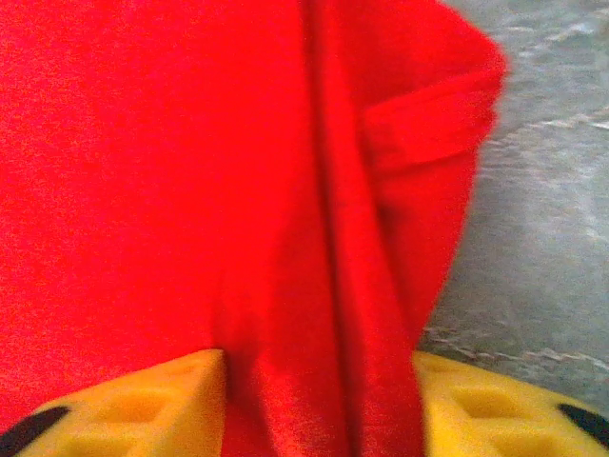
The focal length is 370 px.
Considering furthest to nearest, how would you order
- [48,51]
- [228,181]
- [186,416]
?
[48,51] > [228,181] > [186,416]

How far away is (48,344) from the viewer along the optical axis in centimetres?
12.5

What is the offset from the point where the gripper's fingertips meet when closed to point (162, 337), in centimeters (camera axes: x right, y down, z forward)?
(-4.3, -0.2, 1.5)

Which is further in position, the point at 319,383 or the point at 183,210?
the point at 183,210

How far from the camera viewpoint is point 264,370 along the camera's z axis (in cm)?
8.6

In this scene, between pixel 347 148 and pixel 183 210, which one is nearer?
pixel 347 148

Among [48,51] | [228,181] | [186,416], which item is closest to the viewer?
[186,416]

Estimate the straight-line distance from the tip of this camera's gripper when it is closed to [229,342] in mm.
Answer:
21

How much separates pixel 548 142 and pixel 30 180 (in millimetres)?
151

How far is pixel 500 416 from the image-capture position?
7.0 cm

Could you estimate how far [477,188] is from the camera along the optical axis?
0.270 feet

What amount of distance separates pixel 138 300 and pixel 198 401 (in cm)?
5.1

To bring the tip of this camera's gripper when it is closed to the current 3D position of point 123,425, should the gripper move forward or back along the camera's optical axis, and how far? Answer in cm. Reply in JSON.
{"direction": "back", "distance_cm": 3.5}

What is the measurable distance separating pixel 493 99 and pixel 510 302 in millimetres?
44

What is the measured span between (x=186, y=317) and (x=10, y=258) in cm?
7.4

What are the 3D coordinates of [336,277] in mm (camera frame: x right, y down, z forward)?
(6, 12, 82)

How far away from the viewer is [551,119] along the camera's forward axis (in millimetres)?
76

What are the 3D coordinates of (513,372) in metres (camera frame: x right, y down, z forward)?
(0.046, 0.033, 0.083)

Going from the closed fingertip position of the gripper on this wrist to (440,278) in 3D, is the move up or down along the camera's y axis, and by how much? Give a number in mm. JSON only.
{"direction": "up", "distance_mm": 23}

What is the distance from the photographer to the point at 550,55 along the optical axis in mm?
75

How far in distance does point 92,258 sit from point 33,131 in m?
0.048

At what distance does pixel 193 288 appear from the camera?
104 mm

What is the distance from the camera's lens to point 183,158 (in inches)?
4.11

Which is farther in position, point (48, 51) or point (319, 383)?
point (48, 51)

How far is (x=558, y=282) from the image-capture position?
0.258 feet

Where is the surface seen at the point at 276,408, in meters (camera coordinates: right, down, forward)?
(-0.007, 0.042, 0.084)

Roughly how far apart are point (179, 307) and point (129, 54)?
75mm
